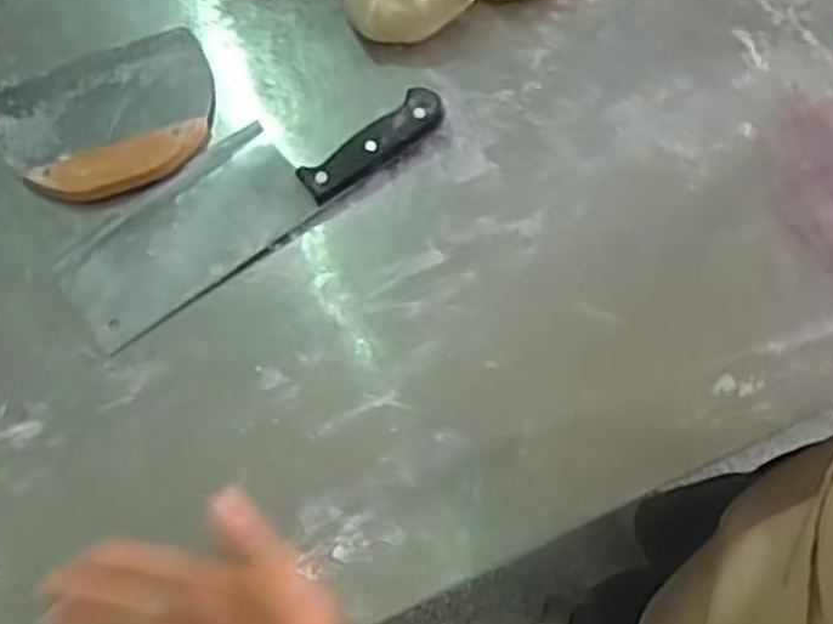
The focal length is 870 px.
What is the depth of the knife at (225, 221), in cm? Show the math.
Edge pixels: (79, 309), (426, 88)
Real span across the line of sight: about 28.1 cm
Span in pixels = sqrt((426 - 79)^2 + (309 - 88)^2) = 411 px
Depth = focal length * real span / span in pixels = 870 * 28.1 / 411 = 59.5 cm
